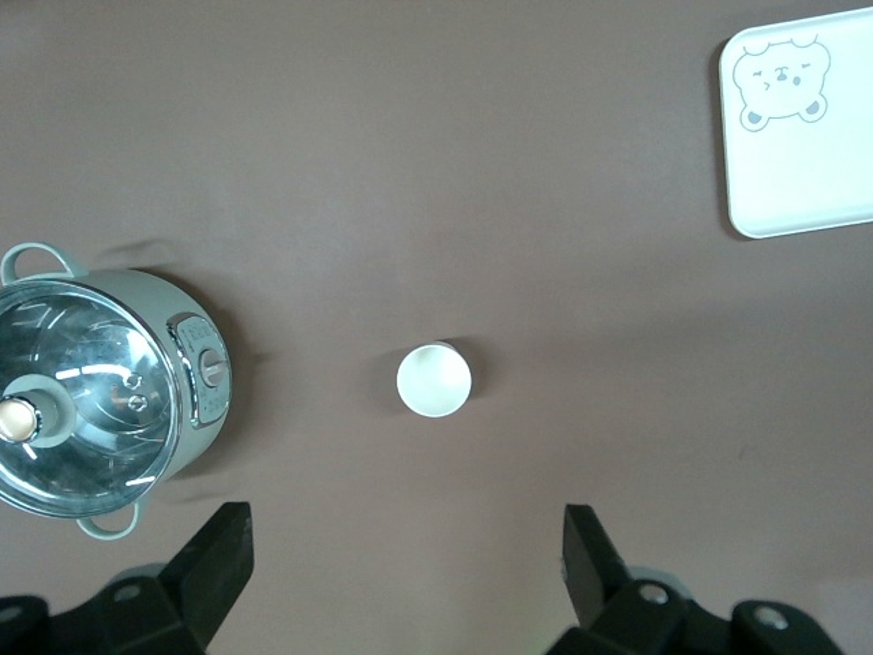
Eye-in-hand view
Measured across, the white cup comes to 2.9in.
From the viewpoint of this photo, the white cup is 22.1in away.
